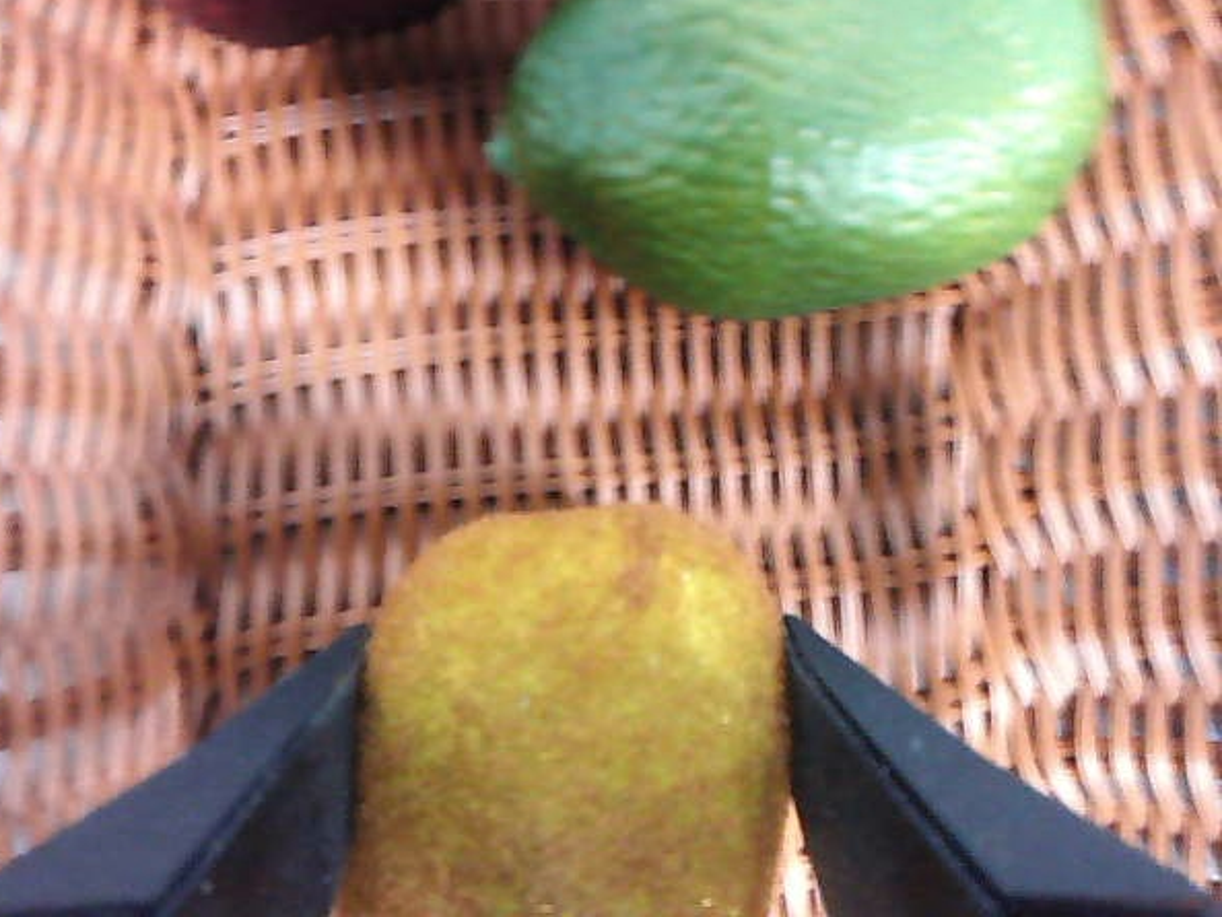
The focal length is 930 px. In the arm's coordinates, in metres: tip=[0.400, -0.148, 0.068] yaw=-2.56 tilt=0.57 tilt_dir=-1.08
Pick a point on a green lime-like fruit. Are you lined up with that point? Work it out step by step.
Green lime-like fruit: pixel (810, 116)
Spot straight below the gripper: (585, 648)
Gap right in the image ≈ 0.026 m
Gap up in the image ≈ 0.064 m
Image right, in the arm's axes = (cos(yaw), sin(yaw)) = (cos(-2.56), sin(-2.56)) = (-0.836, -0.549)
Image up, in the arm's axes = (-sin(yaw), cos(yaw)) = (0.549, -0.836)
Move = gap right · image right + gap up · image up = 0.026 · (-0.836, -0.549) + 0.064 · (0.549, -0.836) = (0.013, -0.068) m
New position = tip + move = (0.400, -0.148) + (0.013, -0.068) = (0.413, -0.216) m
Length of the move = √(0.013² + (-0.068)²) = 0.069 m
Lined up (within 0.02 m)? 0.069 ≥ 0.02, so no
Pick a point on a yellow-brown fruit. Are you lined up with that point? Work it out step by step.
Yellow-brown fruit: pixel (573, 720)
Spot straight below the gripper: (585, 648)
Gap right in the image ≈ -0.003 m
Gap up in the image ≈ -0.006 m
Image right, in the arm's axes = (cos(yaw), sin(yaw)) = (cos(-2.56), sin(-2.56)) = (-0.836, -0.549)
Image up, in the arm's axes = (-sin(yaw), cos(yaw)) = (0.549, -0.836)
Move = gap right · image right + gap up · image up = -0.003 · (-0.836, -0.549) + (-0.006) · (0.549, -0.836) = (-0.001, 0.007) m
New position = tip + move = (0.400, -0.148) + (-0.001, 0.007) = (0.399, -0.141) m
Length of the move = √((-0.001)² + 0.007²) = 0.007 m
Lined up (within 0.02 m)? 0.007 < 0.02, so yes
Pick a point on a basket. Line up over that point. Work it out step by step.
Basket: pixel (151, 446)
Spot straight below the gripper: (585, 648)
Gap right in the image ≈ -0.065 m
Gap up in the image ≈ 0.030 m
Image right, in the arm's axes = (cos(yaw), sin(yaw)) = (cos(-2.56), sin(-2.56)) = (-0.836, -0.549)
Image up, in the arm's axes = (-sin(yaw), cos(yaw)) = (0.549, -0.836)
Move = gap right · image right + gap up · image up = -0.065 · (-0.836, -0.549) + 0.030 · (0.549, -0.836) = (0.071, 0.011) m
New position = tip + move = (0.400, -0.148) + (0.071, 0.011) = (0.471, -0.137) m
Length of the move = √(0.071² + 0.011²) = 0.072 m
Lined up before moving (within 0.02 m)? 0.072 ≥ 0.02, so no
